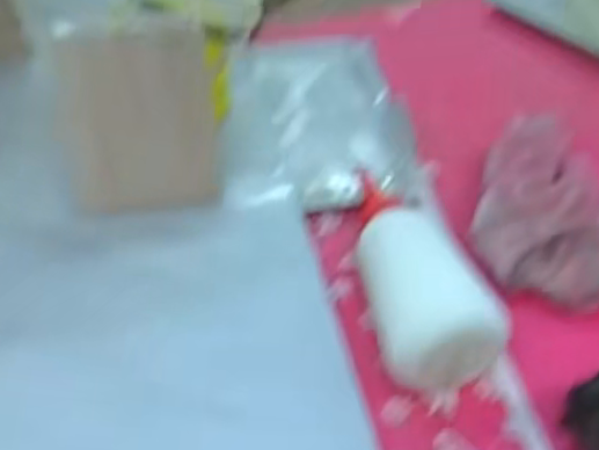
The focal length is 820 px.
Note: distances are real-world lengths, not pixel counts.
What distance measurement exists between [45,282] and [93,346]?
52mm

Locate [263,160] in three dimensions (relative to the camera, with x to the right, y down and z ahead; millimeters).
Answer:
(-24, -43, 546)

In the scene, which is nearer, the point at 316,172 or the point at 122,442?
the point at 122,442

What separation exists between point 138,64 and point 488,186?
0.731 ft

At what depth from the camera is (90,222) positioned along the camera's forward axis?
514 millimetres

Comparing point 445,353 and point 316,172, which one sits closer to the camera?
point 445,353

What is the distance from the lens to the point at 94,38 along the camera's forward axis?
0.48m

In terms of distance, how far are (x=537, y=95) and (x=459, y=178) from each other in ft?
0.38

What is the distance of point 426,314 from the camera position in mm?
430

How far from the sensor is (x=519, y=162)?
0.50m

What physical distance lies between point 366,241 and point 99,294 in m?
0.16

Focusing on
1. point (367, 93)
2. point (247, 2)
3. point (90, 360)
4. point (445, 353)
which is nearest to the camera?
point (445, 353)

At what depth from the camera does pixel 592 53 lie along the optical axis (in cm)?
62.8

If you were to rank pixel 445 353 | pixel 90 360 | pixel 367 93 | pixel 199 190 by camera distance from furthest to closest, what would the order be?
pixel 367 93
pixel 199 190
pixel 90 360
pixel 445 353

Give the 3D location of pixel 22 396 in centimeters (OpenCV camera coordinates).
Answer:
(-15.2, 9.4, 45.2)

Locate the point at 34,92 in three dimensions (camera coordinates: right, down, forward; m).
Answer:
(-0.179, -0.090, 0.555)

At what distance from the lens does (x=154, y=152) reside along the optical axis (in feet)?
1.66

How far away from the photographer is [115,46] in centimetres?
48.0

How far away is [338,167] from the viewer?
555mm

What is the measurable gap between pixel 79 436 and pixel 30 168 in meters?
0.18

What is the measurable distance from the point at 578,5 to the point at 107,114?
371 millimetres

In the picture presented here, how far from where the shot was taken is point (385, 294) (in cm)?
44.9
